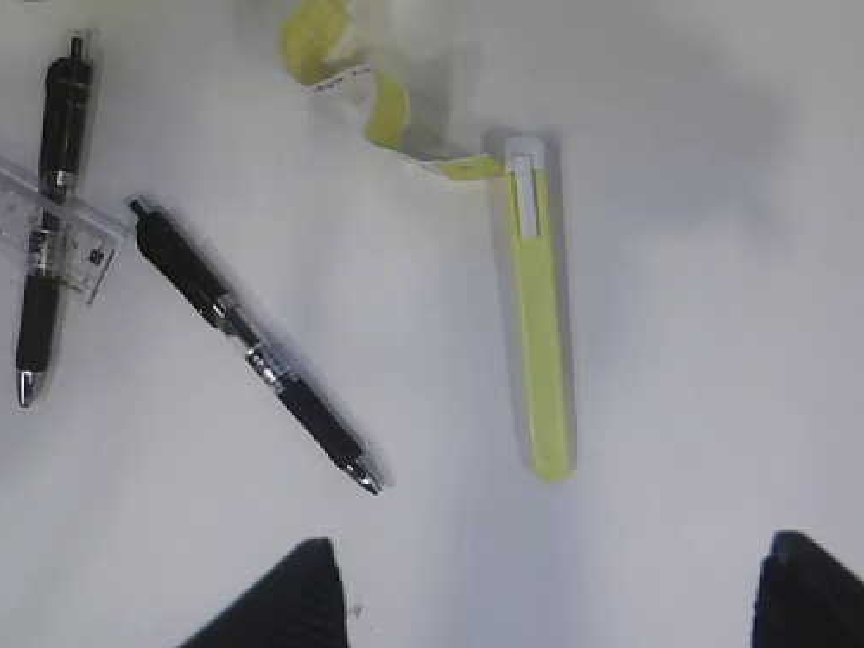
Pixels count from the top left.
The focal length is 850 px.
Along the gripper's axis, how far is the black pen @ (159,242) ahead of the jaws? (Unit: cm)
22.7

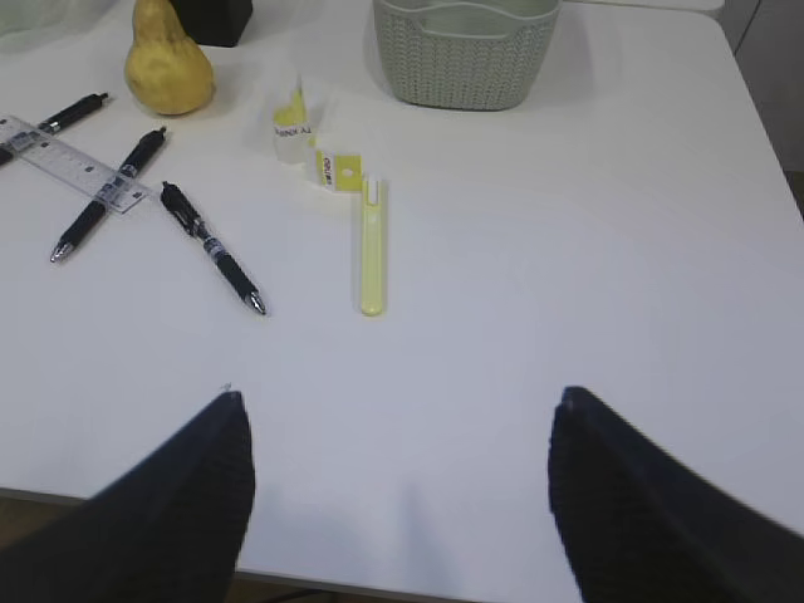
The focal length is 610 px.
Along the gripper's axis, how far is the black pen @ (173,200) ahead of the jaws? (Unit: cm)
33.7

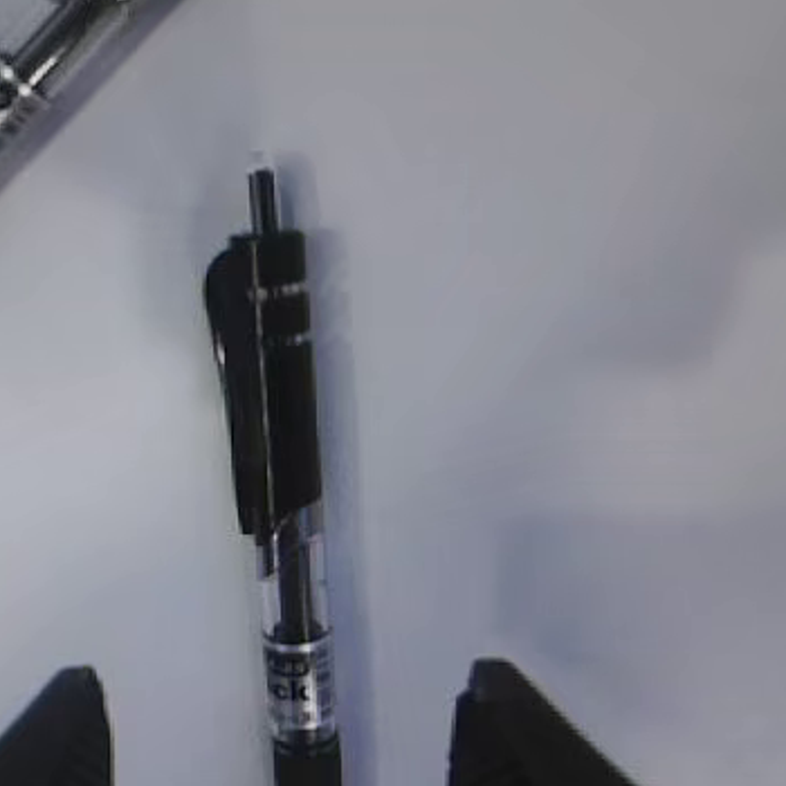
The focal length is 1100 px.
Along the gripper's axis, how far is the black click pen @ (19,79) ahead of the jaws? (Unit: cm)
6.7

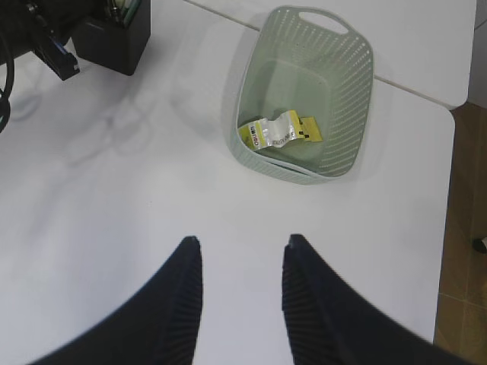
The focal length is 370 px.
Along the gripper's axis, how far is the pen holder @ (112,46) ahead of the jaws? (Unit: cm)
36.0

